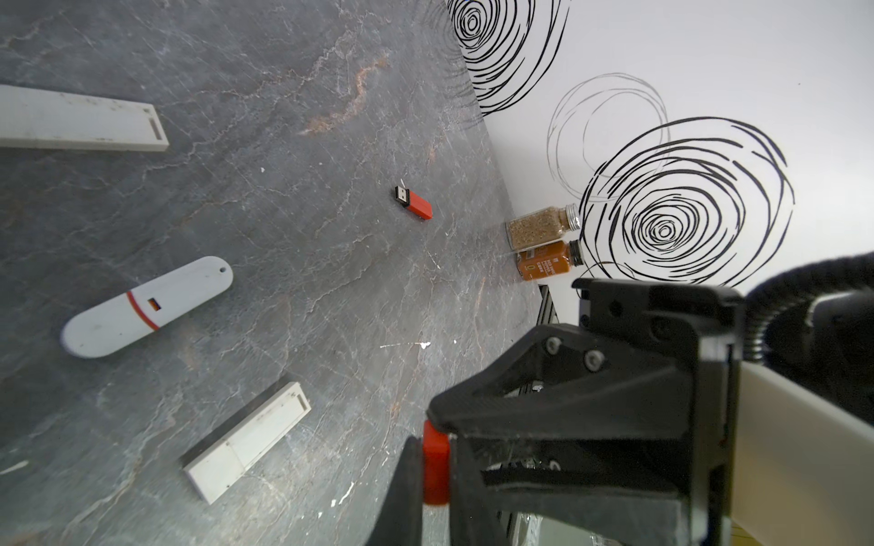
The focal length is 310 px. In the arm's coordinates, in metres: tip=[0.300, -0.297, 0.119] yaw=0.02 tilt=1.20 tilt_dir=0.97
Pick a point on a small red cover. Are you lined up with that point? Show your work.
Small red cover: at (435, 460)
Where the gripper would land, going straight down: (257, 436)
Gap right in the picture: about -0.007 m, after correcting for the viewing angle (in raw pixels, the point is right of the landing spot)
Gap up in the picture: about -0.002 m
Picture right, in the arm's axes = (cos(yaw), sin(yaw)) = (cos(0.02), sin(0.02)) = (1.000, 0.020)
Picture up, in the arm's axes = (-sin(yaw), cos(yaw)) = (-0.020, 1.000)
Move = gap right * picture right + gap up * picture up = -0.007 * (1.000, 0.020) + (-0.002) * (-0.020, 1.000) = (-0.007, -0.002) m
Goal = tip + move = (0.300, -0.297) + (-0.007, -0.002) = (0.293, -0.299) m
Length of the move = sqrt((-0.007)^2 + (-0.002)^2) = 0.007 m
Lined up (within 0.02 m)? 0.007 < 0.02, so yes
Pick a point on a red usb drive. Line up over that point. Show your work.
Red usb drive: at (415, 204)
Where the gripper would land, going straight down: (257, 436)
Gap right in the picture: about 0.112 m
Gap up in the picture: about 0.188 m
Picture right, in the arm's axes = (cos(yaw), sin(yaw)) = (cos(0.02), sin(0.02)) = (1.000, 0.020)
Picture up, in the arm's axes = (-sin(yaw), cos(yaw)) = (-0.020, 1.000)
Move = gap right * picture right + gap up * picture up = 0.112 * (1.000, 0.020) + 0.188 * (-0.020, 1.000) = (0.108, 0.190) m
Goal = tip + move = (0.300, -0.297) + (0.108, 0.190) = (0.408, -0.107) m
Length of the move = sqrt(0.108^2 + 0.190^2) = 0.219 m
Lined up already (within 0.02 m)? 0.219 >= 0.02, so no
